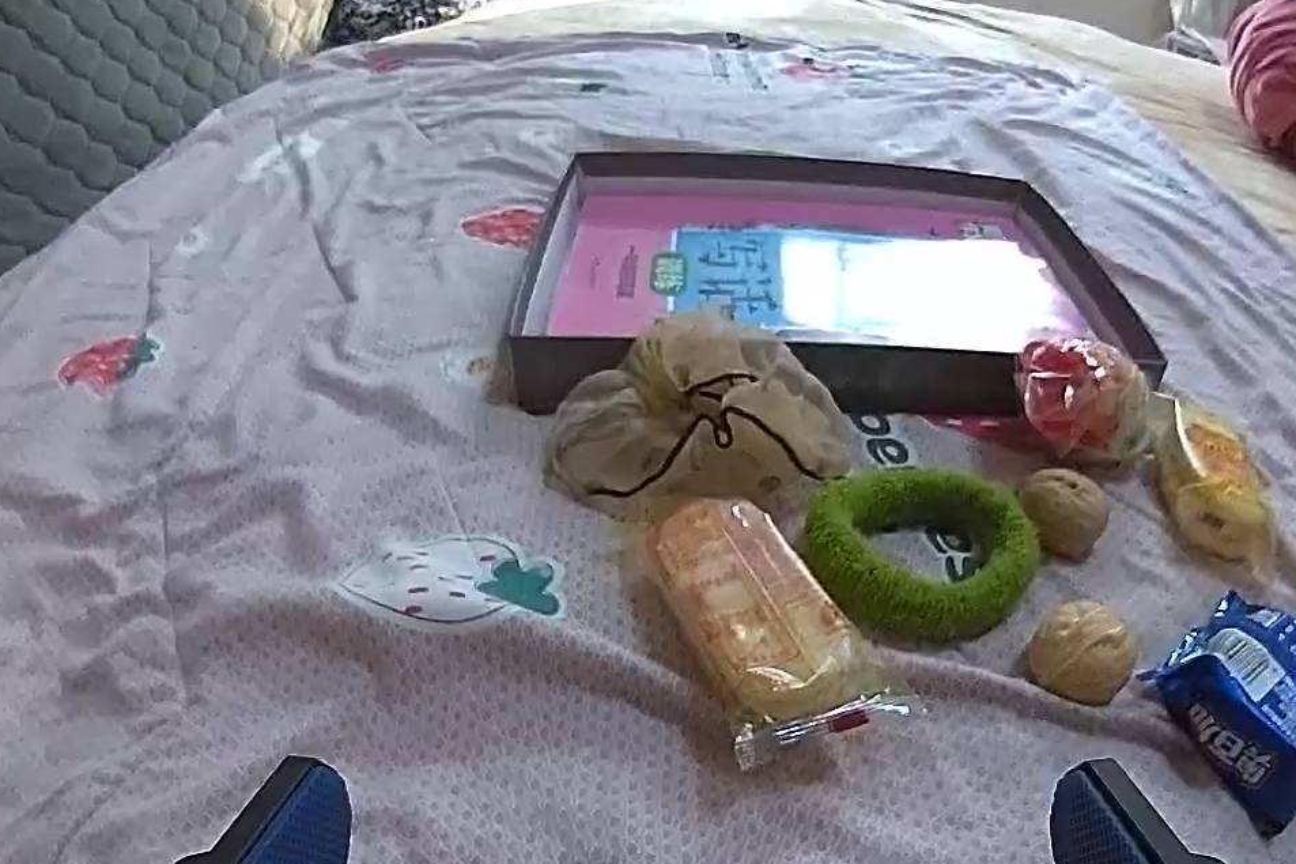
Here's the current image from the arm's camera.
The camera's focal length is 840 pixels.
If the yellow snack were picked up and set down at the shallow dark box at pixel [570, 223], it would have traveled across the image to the left.
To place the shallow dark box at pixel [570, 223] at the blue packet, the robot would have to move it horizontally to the right in the image.
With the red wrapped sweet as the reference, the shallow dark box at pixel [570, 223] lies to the left in the picture.
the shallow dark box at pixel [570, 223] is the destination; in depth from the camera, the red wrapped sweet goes farther
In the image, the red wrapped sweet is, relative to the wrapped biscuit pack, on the right.
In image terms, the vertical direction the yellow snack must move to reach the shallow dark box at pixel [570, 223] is up.
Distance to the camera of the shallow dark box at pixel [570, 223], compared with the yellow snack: farther.
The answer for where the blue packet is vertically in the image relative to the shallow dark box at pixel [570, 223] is down.
